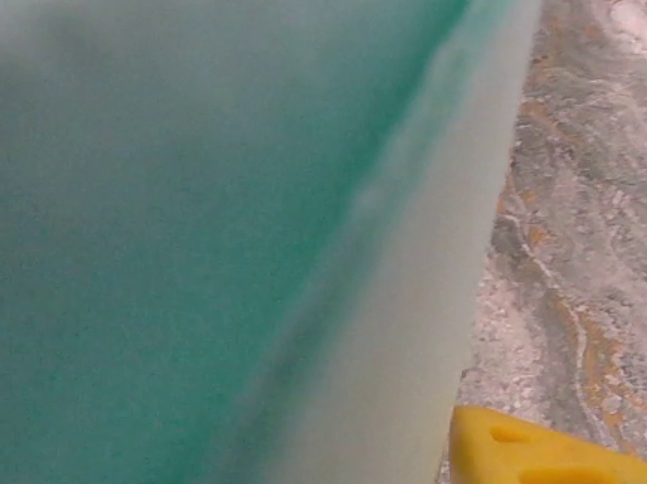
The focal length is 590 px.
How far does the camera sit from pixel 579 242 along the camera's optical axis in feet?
0.583

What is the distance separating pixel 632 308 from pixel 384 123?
0.096 meters

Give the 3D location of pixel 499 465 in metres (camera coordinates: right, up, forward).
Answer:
(0.022, -0.027, 0.071)

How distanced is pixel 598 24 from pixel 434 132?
8.0cm

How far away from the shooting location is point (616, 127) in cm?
18.1

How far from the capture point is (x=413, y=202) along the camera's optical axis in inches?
6.15

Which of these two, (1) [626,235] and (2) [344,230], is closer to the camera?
(2) [344,230]

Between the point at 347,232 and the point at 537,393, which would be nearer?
the point at 347,232

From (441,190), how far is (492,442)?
94 millimetres

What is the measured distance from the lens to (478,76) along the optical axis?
174mm

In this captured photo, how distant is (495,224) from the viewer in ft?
0.599

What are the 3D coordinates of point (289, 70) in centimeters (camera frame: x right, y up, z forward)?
(-1.0, 4.9, 16.6)

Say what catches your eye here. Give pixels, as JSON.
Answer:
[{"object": "paper box", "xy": [200, 233]}]

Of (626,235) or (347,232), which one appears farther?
(626,235)

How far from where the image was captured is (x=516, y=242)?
181 millimetres

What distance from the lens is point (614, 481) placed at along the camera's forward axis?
2.58 inches

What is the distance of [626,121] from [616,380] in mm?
83

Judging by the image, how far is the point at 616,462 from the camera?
70mm
